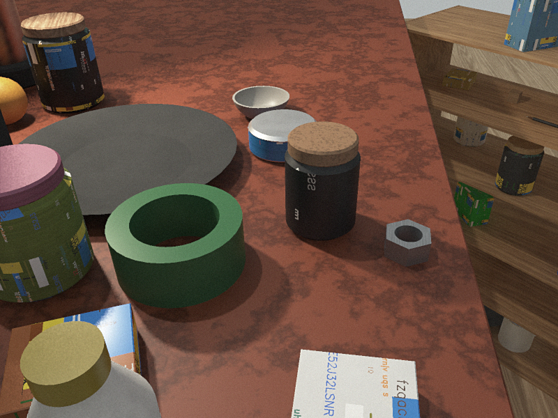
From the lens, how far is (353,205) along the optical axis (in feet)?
1.53

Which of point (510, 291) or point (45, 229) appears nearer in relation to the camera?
point (45, 229)

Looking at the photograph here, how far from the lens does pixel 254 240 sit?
0.48m

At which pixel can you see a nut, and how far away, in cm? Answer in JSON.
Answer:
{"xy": [406, 249], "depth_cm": 43.6}

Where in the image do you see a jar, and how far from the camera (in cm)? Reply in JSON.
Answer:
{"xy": [63, 62], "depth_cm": 68.5}

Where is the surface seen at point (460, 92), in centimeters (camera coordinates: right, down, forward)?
(48.7, -31.4, 136.3)

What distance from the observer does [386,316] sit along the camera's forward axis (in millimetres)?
398

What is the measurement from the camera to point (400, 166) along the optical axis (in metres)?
0.59

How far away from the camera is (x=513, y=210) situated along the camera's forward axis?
149.8cm

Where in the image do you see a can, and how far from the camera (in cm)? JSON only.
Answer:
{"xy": [274, 133], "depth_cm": 58.8}

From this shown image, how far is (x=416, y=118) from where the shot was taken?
27.34 inches

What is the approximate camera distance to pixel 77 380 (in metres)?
0.18

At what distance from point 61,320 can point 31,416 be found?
0.571ft

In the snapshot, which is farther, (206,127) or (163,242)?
(206,127)

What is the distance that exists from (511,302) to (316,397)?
129.2cm

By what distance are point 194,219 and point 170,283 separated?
0.309 ft

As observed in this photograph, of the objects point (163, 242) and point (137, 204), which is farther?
point (163, 242)

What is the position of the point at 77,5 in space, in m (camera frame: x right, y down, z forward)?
(-0.506, -0.511, 1.274)

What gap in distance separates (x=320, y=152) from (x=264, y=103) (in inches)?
12.98

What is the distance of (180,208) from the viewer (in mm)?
470
